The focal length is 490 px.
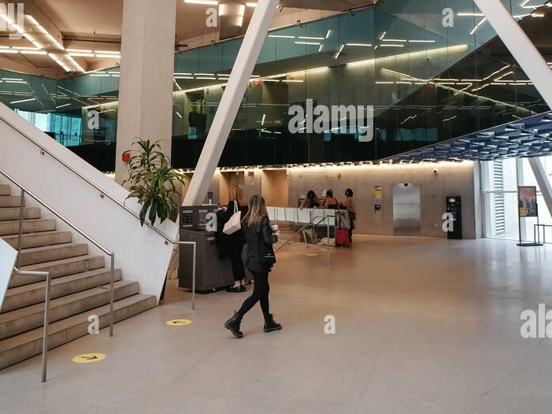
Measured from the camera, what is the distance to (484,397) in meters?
3.95

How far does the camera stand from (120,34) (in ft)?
73.8

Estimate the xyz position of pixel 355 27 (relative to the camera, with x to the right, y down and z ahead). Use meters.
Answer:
(2.88, -6.50, 16.99)

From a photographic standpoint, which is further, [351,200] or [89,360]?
[351,200]

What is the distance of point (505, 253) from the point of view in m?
13.7

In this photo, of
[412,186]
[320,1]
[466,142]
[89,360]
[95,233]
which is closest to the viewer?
[89,360]

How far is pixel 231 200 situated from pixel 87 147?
54.2 feet

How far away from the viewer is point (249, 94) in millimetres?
20264

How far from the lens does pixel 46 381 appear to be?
4.74 meters

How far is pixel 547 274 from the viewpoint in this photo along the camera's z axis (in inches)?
392

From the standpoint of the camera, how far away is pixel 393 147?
15419 millimetres

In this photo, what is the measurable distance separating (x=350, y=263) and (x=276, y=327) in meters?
6.15

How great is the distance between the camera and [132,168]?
8.55m

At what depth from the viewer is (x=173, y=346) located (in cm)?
578

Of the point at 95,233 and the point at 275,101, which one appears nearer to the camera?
the point at 95,233

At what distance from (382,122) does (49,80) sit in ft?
47.2

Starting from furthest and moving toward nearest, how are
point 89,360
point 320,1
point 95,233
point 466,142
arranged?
point 320,1
point 466,142
point 95,233
point 89,360

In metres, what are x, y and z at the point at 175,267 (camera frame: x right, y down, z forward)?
(-2.07, 1.23, 10.97)

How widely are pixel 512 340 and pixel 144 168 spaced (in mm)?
6156

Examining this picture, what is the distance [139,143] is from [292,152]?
11.6 meters

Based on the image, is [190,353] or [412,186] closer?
[190,353]

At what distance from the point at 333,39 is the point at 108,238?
12.6 metres

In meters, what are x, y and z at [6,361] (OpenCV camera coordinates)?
(-2.50, 1.42, 5.14)
